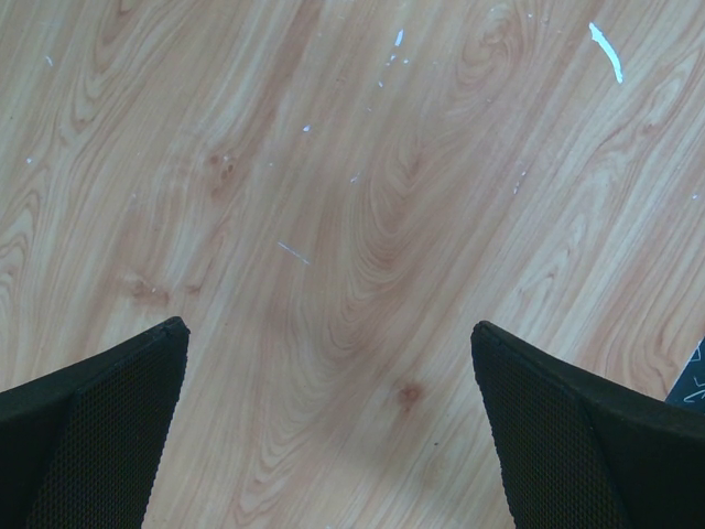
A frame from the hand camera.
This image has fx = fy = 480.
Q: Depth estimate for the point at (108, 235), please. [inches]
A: 11.4
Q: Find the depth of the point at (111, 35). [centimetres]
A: 28.4
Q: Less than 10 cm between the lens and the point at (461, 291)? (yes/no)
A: No
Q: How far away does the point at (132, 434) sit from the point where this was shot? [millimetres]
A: 107
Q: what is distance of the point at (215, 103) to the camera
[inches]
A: 10.9
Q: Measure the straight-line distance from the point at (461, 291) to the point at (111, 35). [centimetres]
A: 26.0
